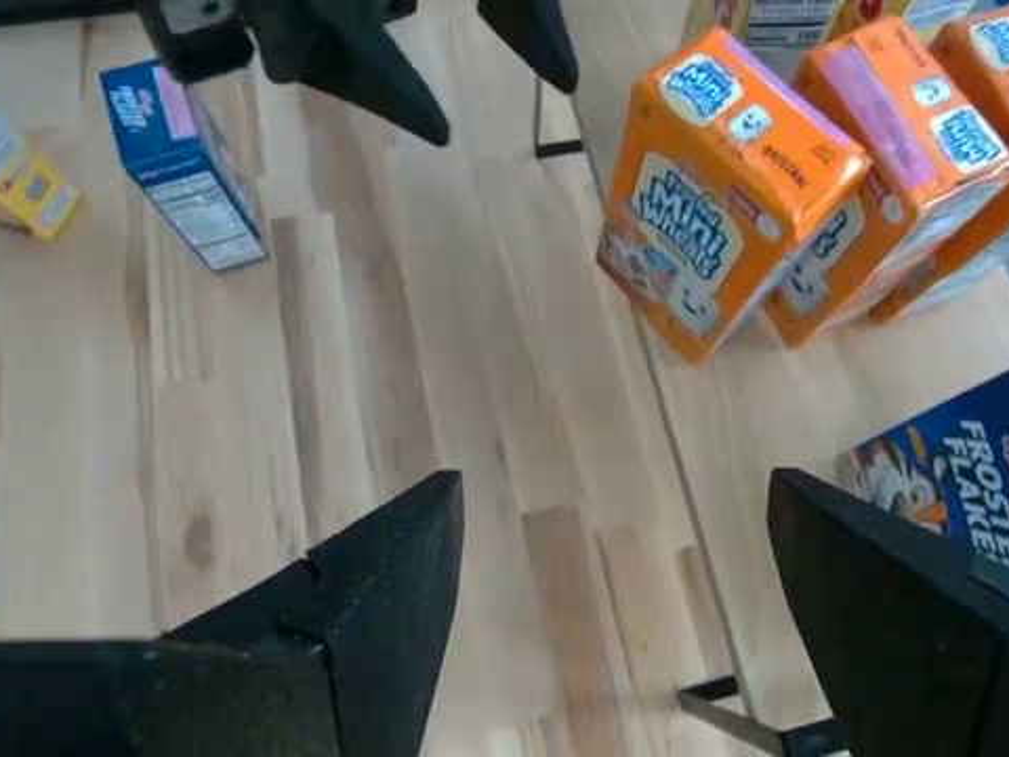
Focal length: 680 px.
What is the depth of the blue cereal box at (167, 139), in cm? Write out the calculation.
Real size ≈ 13.3 cm
Edges: (132, 65), (228, 267)
Size in the image = √((228 - 132)² + (267 - 65)²) = 224 px
Distance from the camera = focal length × real size / size in the image = 680 × 13.3 / 224 = 40.4 cm
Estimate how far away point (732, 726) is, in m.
0.311
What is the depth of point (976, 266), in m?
0.287
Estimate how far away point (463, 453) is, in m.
0.451
